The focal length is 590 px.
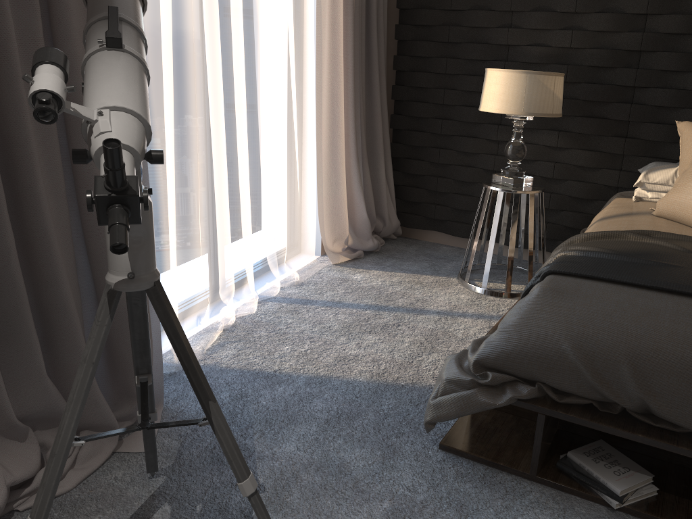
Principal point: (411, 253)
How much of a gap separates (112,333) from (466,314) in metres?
1.76

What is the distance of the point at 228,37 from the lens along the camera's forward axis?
247cm

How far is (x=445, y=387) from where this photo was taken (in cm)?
188

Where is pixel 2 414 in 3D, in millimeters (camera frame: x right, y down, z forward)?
(-1067, 420, 1551)

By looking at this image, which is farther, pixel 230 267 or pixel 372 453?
pixel 230 267

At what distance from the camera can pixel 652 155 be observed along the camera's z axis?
3.56m

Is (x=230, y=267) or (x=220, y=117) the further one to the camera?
(x=230, y=267)

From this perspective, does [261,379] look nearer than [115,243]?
No

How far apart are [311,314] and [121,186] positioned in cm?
220

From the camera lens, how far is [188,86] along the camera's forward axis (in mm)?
2277

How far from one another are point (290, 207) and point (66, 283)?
172cm

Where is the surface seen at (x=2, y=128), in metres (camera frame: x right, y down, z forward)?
(-1.03, -0.31, 1.50)

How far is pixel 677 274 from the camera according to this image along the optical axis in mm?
1922

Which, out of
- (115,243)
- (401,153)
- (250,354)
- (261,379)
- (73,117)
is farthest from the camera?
(401,153)

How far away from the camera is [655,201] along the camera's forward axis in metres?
3.16

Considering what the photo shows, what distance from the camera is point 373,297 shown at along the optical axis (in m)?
3.26

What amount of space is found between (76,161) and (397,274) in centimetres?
277

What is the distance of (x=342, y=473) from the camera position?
1.82 meters

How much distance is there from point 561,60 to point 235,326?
8.14 ft

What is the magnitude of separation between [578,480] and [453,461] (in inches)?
15.3

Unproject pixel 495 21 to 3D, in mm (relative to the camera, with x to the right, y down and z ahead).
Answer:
(535, -1465, 3759)

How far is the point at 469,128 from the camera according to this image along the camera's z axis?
4019mm

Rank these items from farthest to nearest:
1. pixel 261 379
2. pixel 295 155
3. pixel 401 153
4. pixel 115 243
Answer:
1. pixel 401 153
2. pixel 295 155
3. pixel 261 379
4. pixel 115 243
